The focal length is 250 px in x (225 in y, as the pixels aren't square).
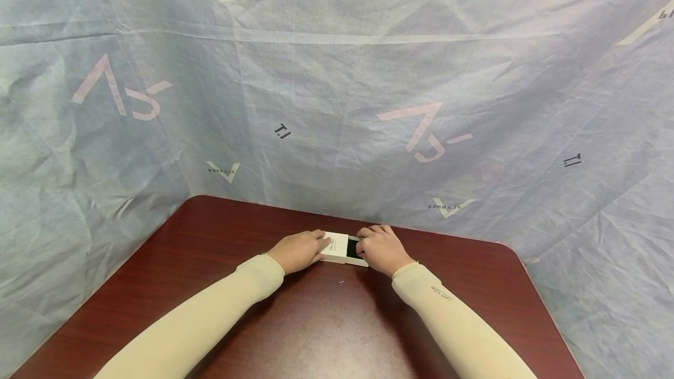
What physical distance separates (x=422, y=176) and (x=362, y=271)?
0.301 metres

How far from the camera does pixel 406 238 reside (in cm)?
76.7

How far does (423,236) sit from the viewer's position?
0.781 m

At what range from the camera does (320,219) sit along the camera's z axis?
29.95 inches

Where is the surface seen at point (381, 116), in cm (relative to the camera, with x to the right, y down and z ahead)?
(8.8, -15.6, 47.8)

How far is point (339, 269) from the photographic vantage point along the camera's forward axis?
620 millimetres

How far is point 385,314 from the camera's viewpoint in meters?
0.549

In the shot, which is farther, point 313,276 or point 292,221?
point 292,221

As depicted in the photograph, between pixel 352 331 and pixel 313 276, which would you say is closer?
pixel 352 331

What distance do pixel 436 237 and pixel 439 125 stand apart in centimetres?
44.8

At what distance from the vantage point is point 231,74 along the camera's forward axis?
456 mm

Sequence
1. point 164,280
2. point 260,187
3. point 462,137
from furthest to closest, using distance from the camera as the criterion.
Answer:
point 260,187 > point 164,280 > point 462,137

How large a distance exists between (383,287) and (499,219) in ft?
1.280

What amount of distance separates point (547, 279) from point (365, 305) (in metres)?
0.503

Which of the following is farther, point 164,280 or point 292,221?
point 292,221

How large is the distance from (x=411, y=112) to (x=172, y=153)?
1.914ft

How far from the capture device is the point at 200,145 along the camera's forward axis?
2.108 feet

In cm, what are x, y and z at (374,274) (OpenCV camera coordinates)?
(9.8, 24.0, 63.0)

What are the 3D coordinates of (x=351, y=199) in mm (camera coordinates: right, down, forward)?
(41, 30, 680)

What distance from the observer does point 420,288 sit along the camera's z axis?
1.446 feet

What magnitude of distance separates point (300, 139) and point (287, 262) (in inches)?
11.24

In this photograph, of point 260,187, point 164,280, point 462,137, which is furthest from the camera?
point 260,187

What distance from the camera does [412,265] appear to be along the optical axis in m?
0.486
